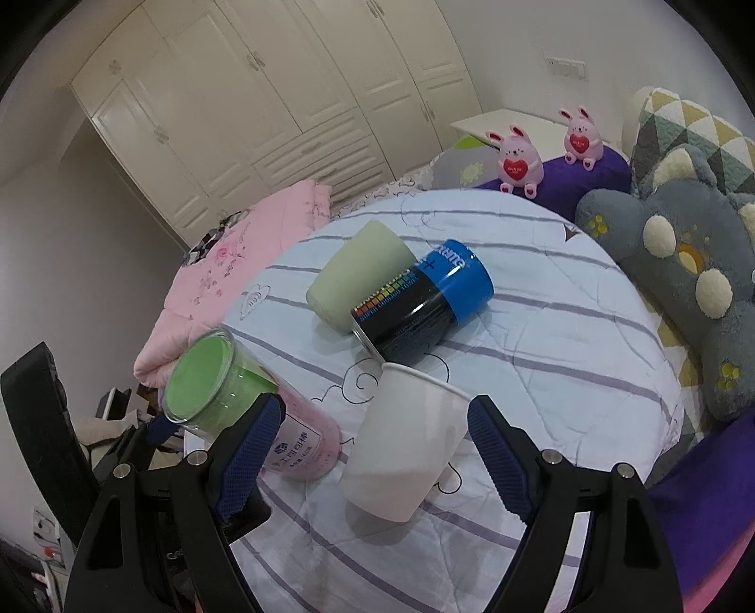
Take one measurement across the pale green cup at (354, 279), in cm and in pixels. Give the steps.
Real size ≈ 10.3 cm
Edge pixels: (319, 317), (396, 235)
Size in the image = √((396 - 319)² + (317 - 235)²) = 112 px
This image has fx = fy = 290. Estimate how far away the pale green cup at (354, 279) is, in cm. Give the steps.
Depth = focal length × real size / size in the image = 290 × 10.3 / 112 = 26.7 cm
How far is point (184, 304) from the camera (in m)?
0.99
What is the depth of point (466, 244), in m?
0.30
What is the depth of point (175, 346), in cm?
87.5
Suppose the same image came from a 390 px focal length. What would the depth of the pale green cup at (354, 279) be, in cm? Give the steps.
Depth = focal length × real size / size in the image = 390 × 10.3 / 112 = 35.9 cm
